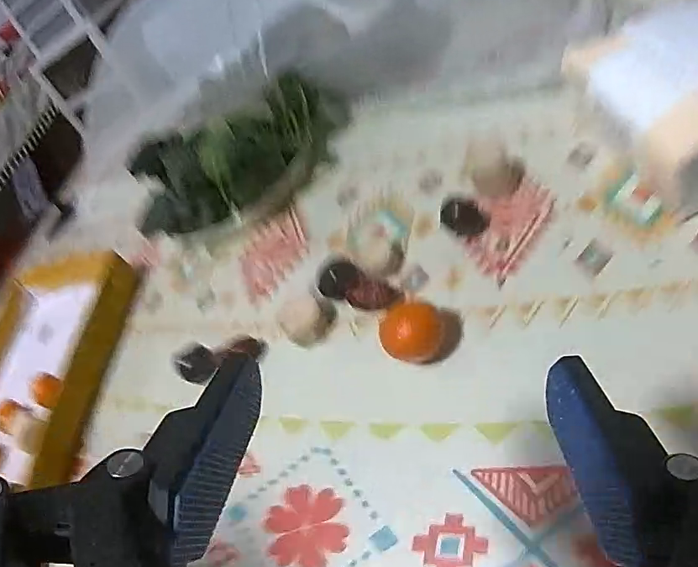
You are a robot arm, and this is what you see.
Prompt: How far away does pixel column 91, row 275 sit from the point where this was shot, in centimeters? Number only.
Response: 50.7

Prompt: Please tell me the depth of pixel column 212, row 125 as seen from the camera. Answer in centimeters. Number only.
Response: 44.3

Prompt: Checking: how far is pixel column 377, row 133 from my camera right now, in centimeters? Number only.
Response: 44.6

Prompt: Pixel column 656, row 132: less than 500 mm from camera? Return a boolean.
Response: True

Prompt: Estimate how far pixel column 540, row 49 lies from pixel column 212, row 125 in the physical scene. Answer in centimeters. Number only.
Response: 29.2

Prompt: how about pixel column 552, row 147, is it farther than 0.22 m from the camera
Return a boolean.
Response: True

